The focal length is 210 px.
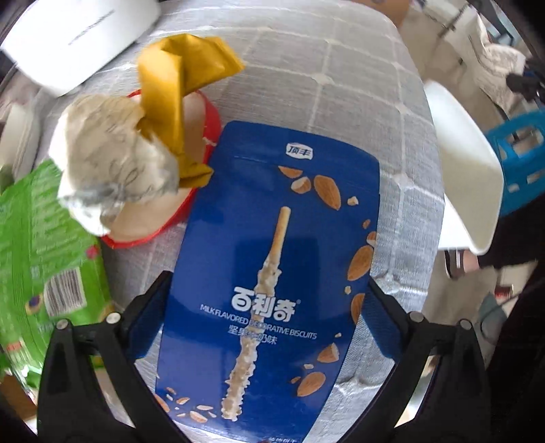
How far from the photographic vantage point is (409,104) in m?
0.119

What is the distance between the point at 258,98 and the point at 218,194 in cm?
7.4

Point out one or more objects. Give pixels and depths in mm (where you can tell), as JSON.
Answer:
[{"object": "yellow wrapper", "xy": [177, 85]}, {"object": "grey tablecloth", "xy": [340, 102], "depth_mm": 120}]

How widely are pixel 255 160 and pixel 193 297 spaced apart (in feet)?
0.227

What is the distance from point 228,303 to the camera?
82mm

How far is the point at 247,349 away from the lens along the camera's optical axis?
7.6 cm

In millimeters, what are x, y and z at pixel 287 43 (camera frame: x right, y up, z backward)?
(21, 148, -136)

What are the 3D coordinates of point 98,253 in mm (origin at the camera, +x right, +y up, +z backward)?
(-106, -24, -102)

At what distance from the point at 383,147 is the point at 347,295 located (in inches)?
3.63

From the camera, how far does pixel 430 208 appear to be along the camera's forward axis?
104mm

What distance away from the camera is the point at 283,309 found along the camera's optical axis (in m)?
0.080

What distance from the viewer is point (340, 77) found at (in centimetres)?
12.5

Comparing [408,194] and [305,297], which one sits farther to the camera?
[408,194]

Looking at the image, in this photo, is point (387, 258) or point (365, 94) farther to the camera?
point (365, 94)

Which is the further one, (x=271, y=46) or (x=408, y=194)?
(x=271, y=46)

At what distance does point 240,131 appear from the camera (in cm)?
10.3

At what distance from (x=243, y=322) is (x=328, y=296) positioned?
0.122ft

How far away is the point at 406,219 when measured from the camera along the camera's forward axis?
0.102 m
